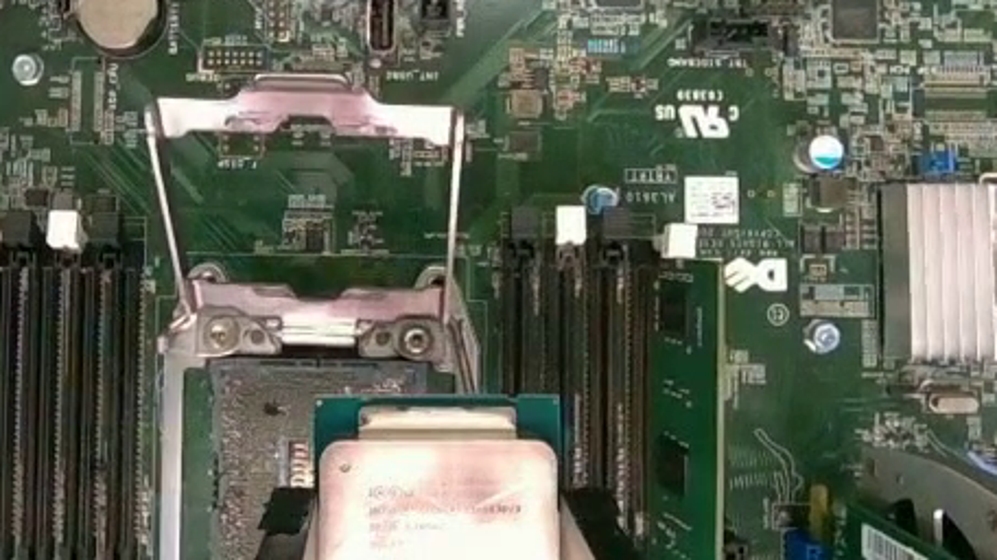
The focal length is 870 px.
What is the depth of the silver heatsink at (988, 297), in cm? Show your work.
Real span ≈ 4.1 cm
Opposite edges: (988, 184), (988, 364)
Span in pixels = 364 - 184 = 180 px
Depth = focal length × real span / span in pixels = 870 × 4.1 / 180 = 19.8 cm
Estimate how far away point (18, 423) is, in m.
0.209
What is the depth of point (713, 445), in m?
0.175
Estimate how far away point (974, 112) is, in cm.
21.0
